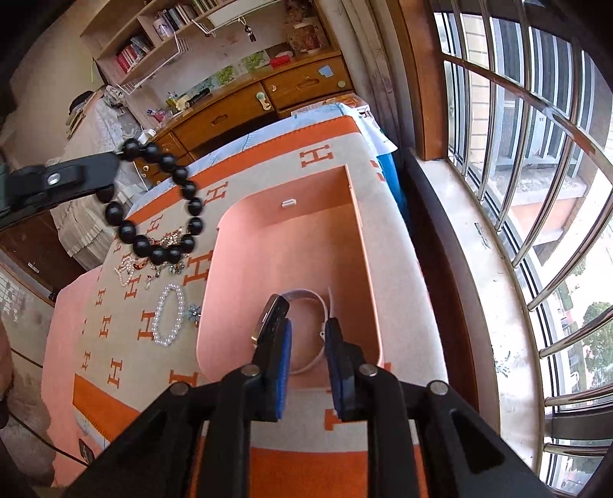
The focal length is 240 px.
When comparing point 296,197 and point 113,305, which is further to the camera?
point 113,305

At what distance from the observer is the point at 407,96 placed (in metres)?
0.634

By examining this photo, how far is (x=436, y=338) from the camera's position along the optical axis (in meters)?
0.143

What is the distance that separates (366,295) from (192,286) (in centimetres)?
20.4

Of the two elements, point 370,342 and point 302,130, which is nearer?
point 370,342

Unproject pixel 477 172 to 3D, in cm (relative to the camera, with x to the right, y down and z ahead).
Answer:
(56.8, -30.5, 58.7)

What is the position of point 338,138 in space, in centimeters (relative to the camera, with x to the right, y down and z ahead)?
(4.8, -19.1, 31.8)

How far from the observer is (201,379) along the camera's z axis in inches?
7.43

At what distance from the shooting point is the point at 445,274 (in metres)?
0.734

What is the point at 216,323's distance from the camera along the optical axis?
0.579ft

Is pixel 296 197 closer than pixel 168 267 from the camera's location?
Yes

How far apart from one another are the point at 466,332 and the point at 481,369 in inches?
5.97

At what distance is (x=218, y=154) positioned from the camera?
46.7 centimetres

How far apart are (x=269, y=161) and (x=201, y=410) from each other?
0.356m

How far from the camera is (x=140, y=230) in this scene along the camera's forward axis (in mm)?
432

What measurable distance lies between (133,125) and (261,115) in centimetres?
91.9

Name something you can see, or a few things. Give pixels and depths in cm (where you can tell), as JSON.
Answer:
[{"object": "pearl bracelet", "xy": [168, 320]}, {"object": "watch", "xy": [274, 318]}, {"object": "pink box", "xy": [238, 291], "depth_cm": 21.4}, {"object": "blanket", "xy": [318, 153], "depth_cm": 31.1}]

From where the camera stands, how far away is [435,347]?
140mm
